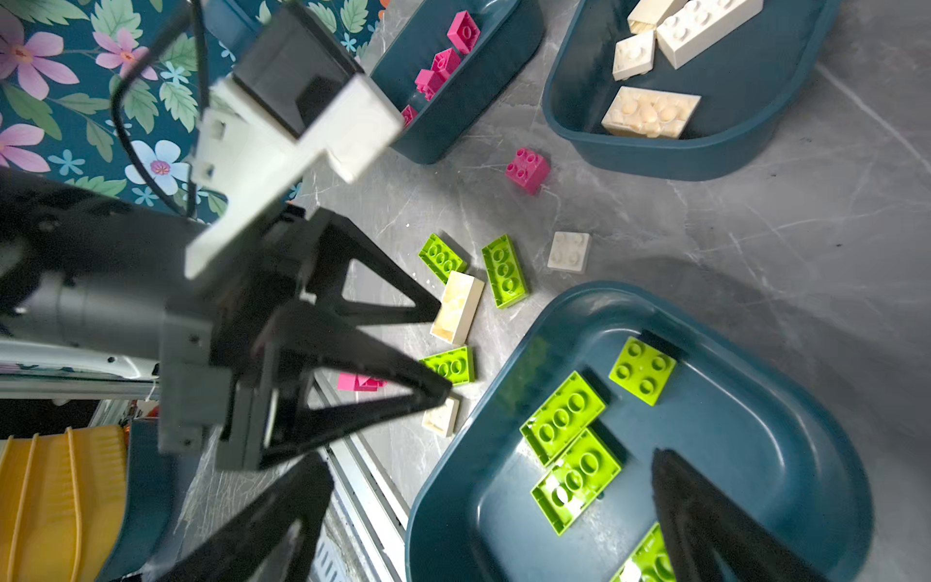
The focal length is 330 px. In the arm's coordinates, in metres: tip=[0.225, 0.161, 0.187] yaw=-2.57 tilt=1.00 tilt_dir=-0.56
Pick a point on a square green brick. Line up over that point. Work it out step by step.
Square green brick: at (641, 370)
Going straight down, the gripper lands at: (619, 441)
Error right in the picture ≈ 0.026 m
Error up in the picture ≈ 0.040 m
Picture right, in the arm's axes = (cos(yaw), sin(yaw)) = (cos(-2.57), sin(-2.57)) = (-0.841, -0.541)
Picture up, in the arm's axes = (-sin(yaw), cos(yaw)) = (0.541, -0.841)
Move = error right * picture right + error up * picture up = 0.026 * (-0.841, -0.541) + 0.040 * (0.541, -0.841) = (0.000, -0.048) m
Target = tip + move = (0.225, 0.161) + (0.000, -0.048) = (0.225, 0.113) m
Distance to move = sqrt(0.000^2 + (-0.048)^2) = 0.048 m
Lined up already (within 0.02 m)? 0.048 >= 0.02, so no
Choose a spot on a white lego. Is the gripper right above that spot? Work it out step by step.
White lego: at (645, 112)
Going straight down, the gripper lands at: (619, 441)
Error right in the picture ≈ 0.062 m
Error up in the picture ≈ 0.223 m
Picture right, in the arm's axes = (cos(yaw), sin(yaw)) = (cos(-2.57), sin(-2.57)) = (-0.841, -0.541)
Picture up, in the arm's axes = (-sin(yaw), cos(yaw)) = (0.541, -0.841)
Move = error right * picture right + error up * picture up = 0.062 * (-0.841, -0.541) + 0.223 * (0.541, -0.841) = (0.069, -0.221) m
Target = tip + move = (0.225, 0.161) + (0.069, -0.221) = (0.294, -0.060) m
Distance to move = sqrt(0.069^2 + (-0.221)^2) = 0.232 m
Lined up (within 0.02 m)? 0.232 >= 0.02, so no
